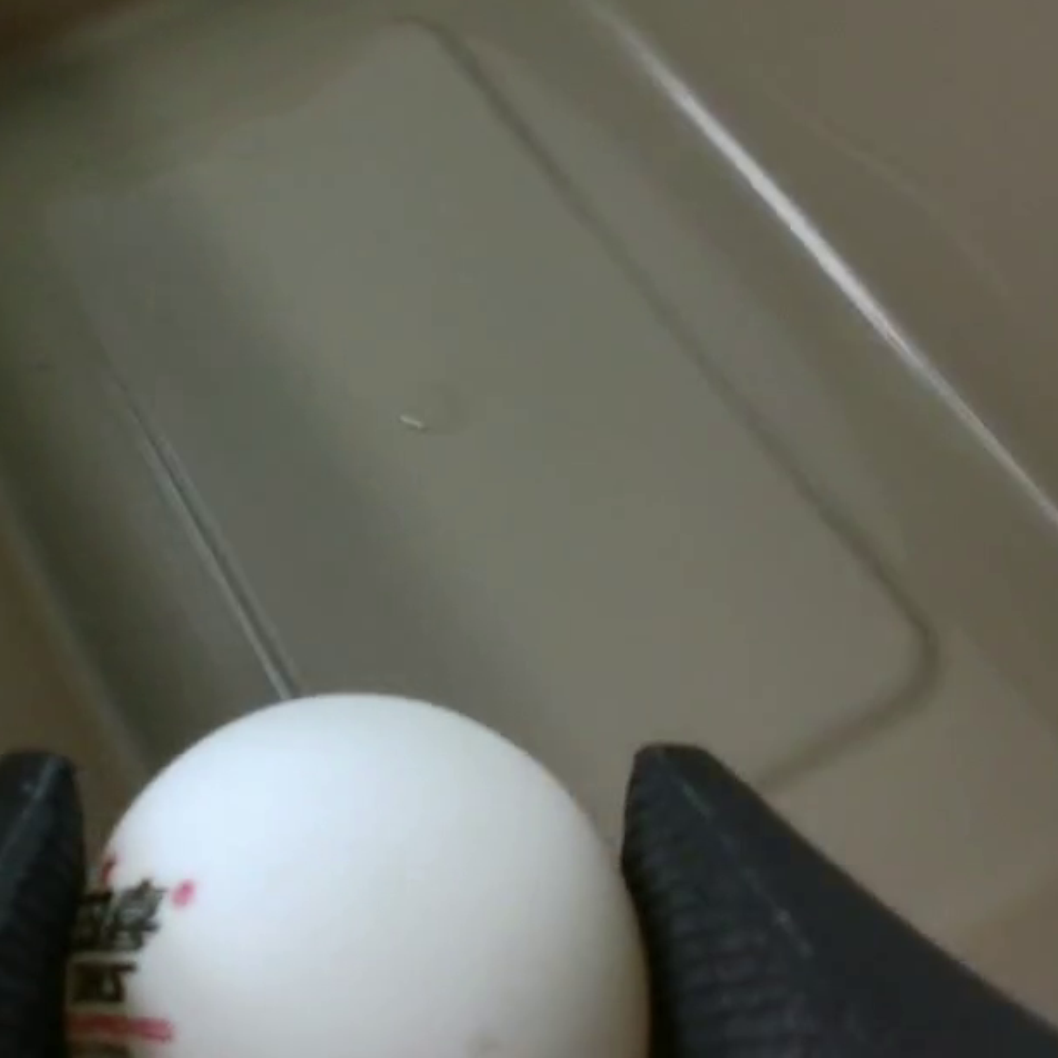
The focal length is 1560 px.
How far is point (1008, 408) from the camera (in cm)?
27.2
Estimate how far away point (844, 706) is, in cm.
25.6
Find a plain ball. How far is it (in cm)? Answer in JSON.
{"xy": [361, 905], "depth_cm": 9.3}
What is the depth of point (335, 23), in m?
0.33
